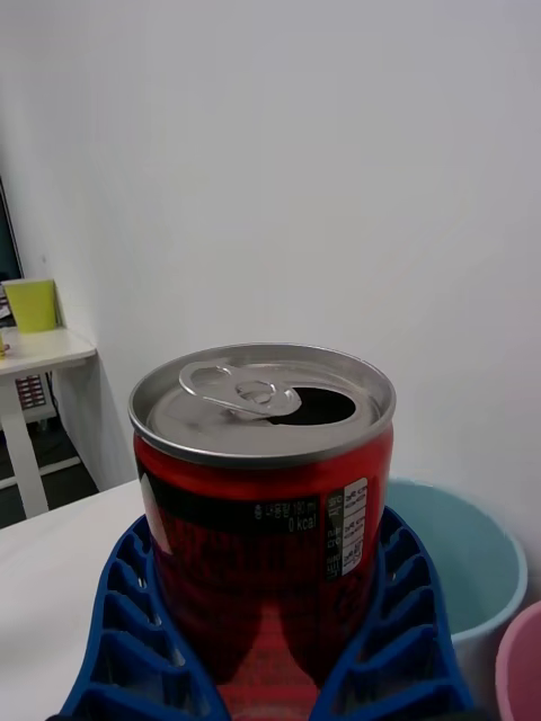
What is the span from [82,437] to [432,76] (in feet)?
8.004

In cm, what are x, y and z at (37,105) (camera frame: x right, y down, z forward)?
(-74.3, -84.4, 142.5)

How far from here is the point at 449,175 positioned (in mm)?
315

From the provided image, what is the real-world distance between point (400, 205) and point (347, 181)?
2.56 inches

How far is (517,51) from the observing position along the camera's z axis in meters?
0.260

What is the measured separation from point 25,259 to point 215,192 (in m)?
2.631

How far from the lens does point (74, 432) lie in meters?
2.651

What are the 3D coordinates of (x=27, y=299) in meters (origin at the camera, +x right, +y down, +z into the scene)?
(-1.061, -0.289, 1.960)

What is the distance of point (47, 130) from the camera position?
1.387 m

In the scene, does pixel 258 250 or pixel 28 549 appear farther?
pixel 28 549

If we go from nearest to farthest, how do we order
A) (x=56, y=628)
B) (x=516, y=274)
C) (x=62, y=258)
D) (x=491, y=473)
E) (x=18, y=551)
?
(x=516, y=274)
(x=491, y=473)
(x=56, y=628)
(x=18, y=551)
(x=62, y=258)

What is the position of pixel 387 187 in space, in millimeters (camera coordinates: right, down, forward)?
(100, -145, 363)

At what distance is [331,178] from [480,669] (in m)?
0.387

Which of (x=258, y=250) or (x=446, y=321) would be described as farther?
(x=258, y=250)

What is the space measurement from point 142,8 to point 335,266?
1.827 ft

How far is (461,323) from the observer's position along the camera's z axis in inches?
13.11

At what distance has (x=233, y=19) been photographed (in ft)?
1.580

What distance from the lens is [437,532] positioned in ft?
1.197

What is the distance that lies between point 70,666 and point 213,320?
0.473 m

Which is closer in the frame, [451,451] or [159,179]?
[451,451]

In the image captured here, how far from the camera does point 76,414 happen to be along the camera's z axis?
2401 mm

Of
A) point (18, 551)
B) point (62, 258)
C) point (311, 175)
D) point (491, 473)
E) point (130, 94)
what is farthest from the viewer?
point (62, 258)

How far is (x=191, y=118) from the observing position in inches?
24.13
